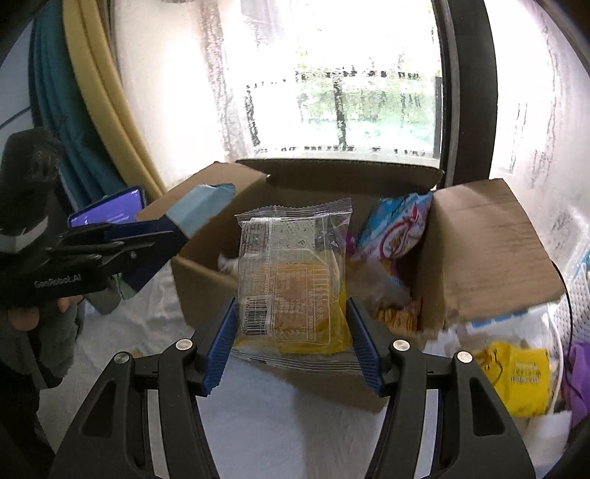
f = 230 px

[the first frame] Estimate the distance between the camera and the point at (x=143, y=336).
The depth is 288 millimetres.
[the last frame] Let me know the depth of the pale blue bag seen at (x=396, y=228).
I'd estimate 254 millimetres.
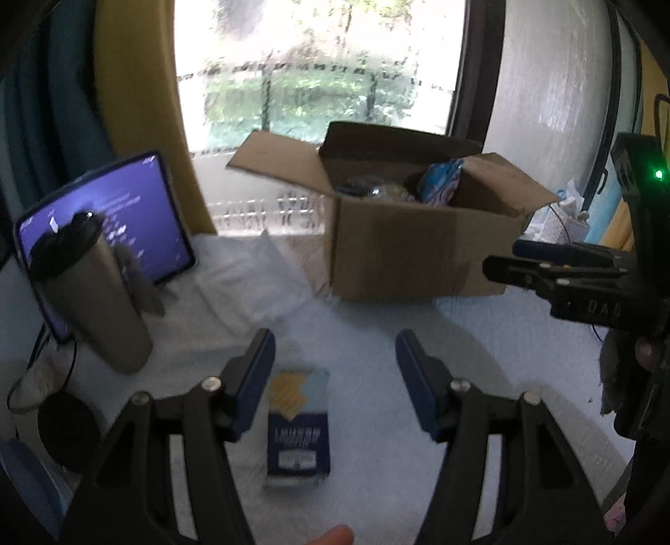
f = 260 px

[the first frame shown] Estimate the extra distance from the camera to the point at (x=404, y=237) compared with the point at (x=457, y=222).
Around 66 millimetres, I think.
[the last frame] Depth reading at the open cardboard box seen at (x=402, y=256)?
Estimated at 274 millimetres.
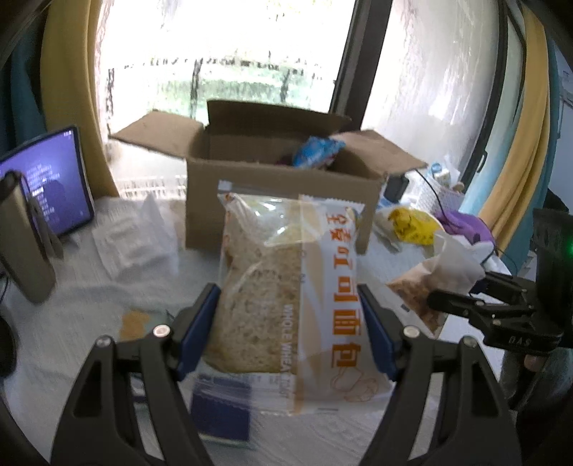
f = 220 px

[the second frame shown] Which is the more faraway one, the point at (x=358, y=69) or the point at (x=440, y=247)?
The point at (x=358, y=69) lies farther out.
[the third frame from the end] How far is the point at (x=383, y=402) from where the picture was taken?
159 millimetres.
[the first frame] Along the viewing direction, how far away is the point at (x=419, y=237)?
Somewhere near 269 millimetres.
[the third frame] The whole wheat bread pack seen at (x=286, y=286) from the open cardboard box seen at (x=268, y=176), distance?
About 175 millimetres apart.
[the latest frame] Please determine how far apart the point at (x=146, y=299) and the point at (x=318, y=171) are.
Somewhere around 259 millimetres.
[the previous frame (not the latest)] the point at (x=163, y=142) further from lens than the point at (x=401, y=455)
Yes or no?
Yes.
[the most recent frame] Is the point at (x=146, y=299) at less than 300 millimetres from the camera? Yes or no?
Yes.
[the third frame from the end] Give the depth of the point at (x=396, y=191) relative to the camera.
It's 289 millimetres away.
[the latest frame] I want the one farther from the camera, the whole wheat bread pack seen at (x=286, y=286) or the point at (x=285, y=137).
The point at (x=285, y=137) is farther.
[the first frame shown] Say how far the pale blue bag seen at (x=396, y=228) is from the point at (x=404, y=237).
Close to 22 millimetres.
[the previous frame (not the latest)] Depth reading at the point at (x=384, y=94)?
400 millimetres from the camera.
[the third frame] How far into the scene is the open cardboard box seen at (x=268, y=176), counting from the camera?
It's about 245 millimetres away.
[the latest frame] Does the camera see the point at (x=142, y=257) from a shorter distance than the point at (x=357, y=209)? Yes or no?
No.
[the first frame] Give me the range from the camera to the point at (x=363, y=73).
1164 millimetres.
